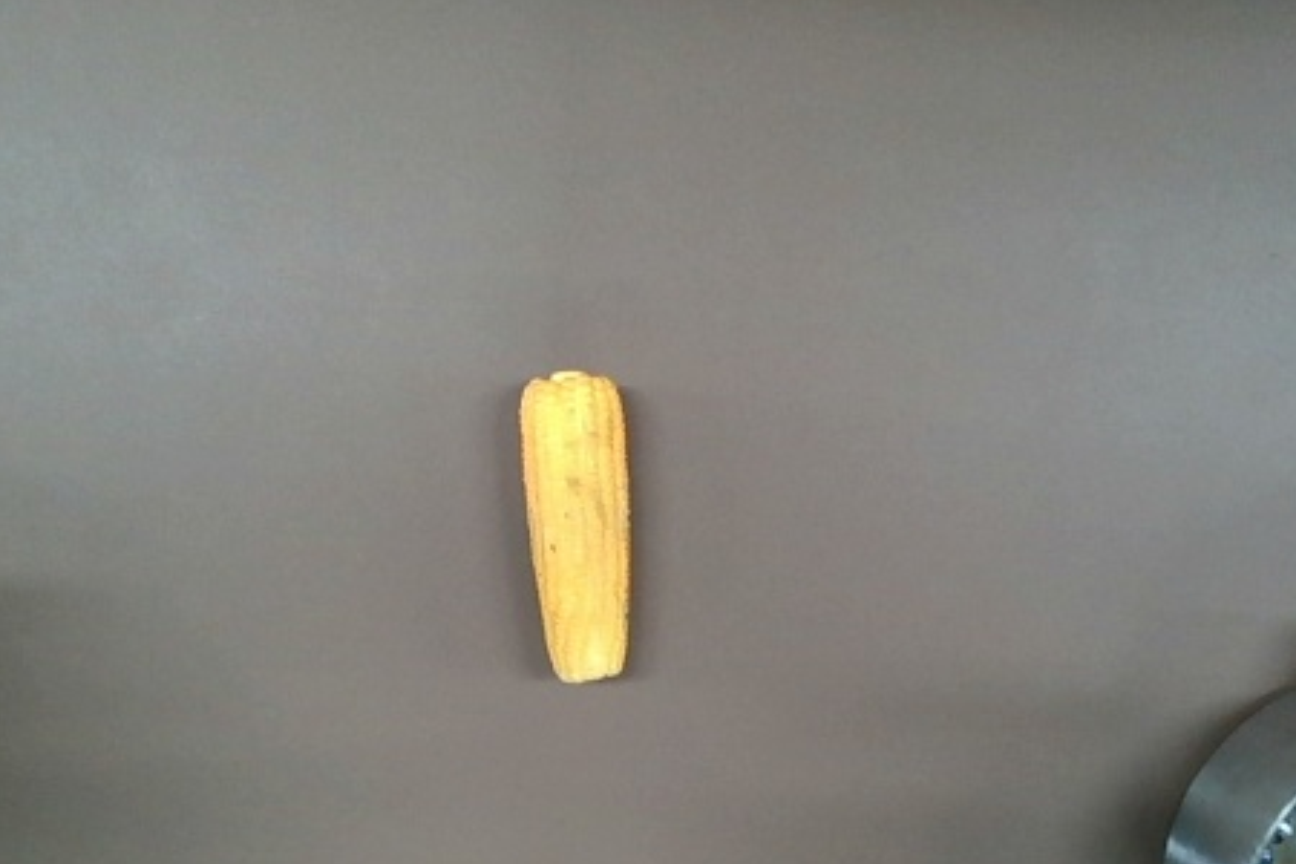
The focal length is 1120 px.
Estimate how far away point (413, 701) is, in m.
0.602
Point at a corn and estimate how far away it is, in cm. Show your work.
Location: (571, 424)
Opposite edges: (569, 372), (586, 679)
Span in pixels = sqrt((586 - 569)**2 + (679 - 372)**2) = 307 px
True span ~ 15.2 cm
Distance = focal length * true span / span in pixels = 1120 * 15.2 / 307 = 55.5 cm
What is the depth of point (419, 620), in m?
0.595
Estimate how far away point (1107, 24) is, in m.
0.557
